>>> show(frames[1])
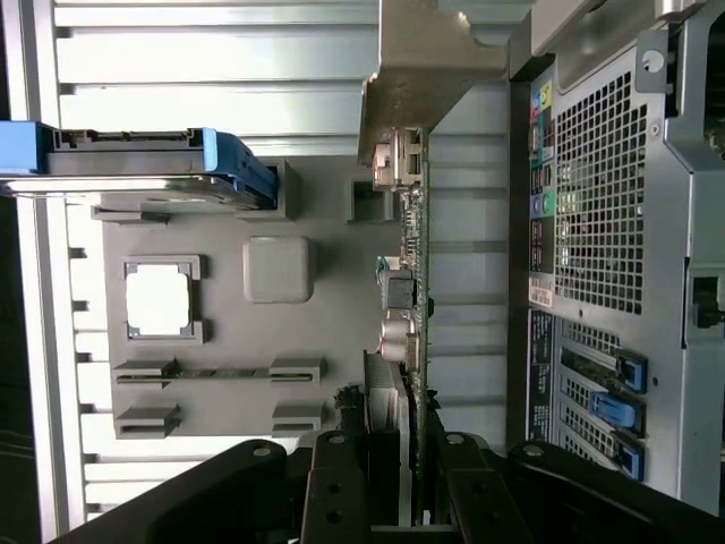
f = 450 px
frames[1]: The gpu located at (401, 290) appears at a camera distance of 5.2 inches.
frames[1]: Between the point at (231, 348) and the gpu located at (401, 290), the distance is 9.2 inches.
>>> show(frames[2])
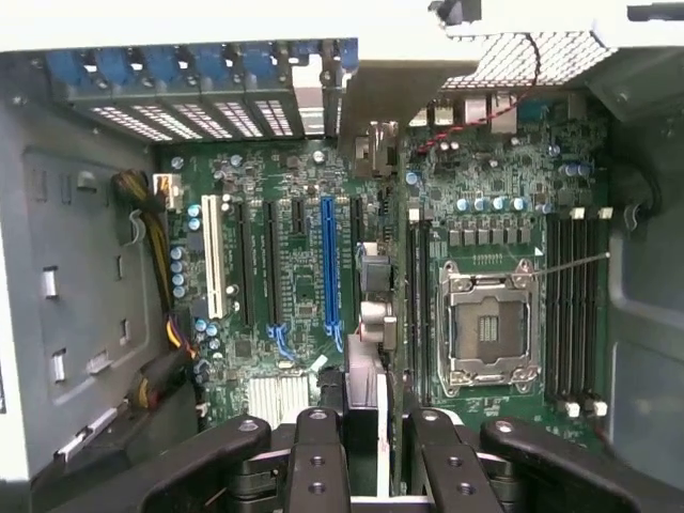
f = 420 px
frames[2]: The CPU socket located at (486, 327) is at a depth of 12.3 inches.
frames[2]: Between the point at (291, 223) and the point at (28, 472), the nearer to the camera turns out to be the point at (28, 472).
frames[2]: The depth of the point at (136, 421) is 8.8 inches.
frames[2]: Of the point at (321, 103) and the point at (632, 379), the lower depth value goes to the point at (321, 103).
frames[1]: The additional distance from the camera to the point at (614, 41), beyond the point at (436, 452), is 4.2 inches.
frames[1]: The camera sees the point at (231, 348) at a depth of 13.1 inches.
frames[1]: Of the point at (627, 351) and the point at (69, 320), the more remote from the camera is the point at (69, 320).
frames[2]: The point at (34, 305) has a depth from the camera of 6.9 inches.
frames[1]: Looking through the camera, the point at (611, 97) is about 8.6 inches away.
